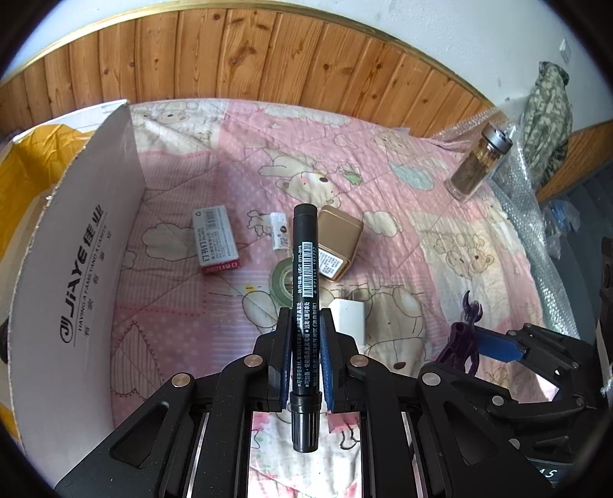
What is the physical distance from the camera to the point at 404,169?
16.02 inches

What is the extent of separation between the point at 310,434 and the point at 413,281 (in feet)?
0.736

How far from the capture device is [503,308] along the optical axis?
0.276 m

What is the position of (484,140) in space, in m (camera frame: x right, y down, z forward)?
(0.353, -0.221, 0.318)

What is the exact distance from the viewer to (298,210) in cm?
13.2

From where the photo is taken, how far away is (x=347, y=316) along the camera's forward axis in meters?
0.199

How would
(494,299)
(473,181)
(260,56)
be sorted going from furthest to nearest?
(473,181), (260,56), (494,299)

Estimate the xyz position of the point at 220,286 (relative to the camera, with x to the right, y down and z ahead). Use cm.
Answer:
(-7.5, 3.0, 20.4)

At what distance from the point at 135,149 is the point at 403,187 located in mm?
393

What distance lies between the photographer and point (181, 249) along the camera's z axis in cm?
21.2

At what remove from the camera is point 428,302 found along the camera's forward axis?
25.2 centimetres

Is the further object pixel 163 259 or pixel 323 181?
pixel 323 181

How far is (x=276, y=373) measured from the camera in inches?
2.93

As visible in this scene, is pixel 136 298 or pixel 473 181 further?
pixel 473 181

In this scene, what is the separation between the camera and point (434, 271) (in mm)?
282

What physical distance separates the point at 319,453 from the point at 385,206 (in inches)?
12.41

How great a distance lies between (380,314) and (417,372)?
76mm

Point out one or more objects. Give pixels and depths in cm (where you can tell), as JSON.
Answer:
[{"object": "small white tube", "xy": [279, 231], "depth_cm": 24.4}, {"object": "open white cardboard box", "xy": [73, 268]}, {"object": "white charger", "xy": [351, 318], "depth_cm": 19.9}, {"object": "wooden wall panel", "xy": [268, 58], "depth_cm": 33.9}, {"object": "glass jar", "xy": [479, 167]}, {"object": "gold tin", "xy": [339, 245], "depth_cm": 20.8}]
